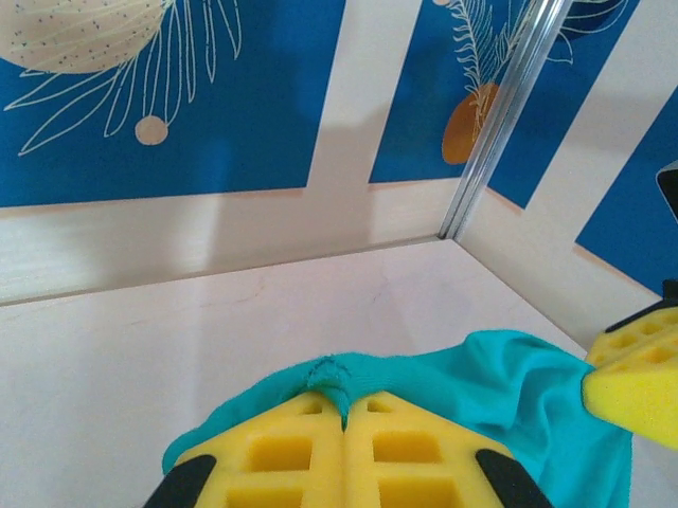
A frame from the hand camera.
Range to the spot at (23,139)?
Looks like 414 mm.

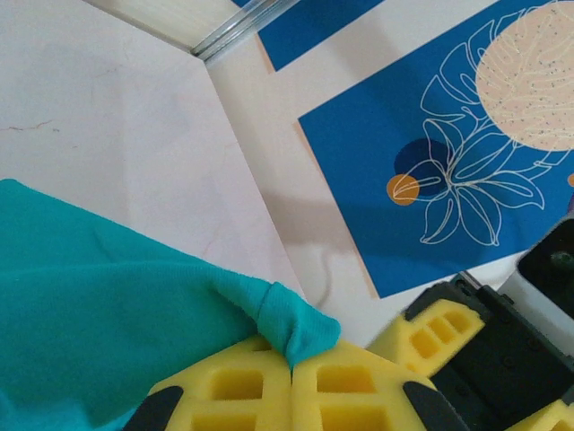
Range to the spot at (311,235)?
Looks like 765 mm.

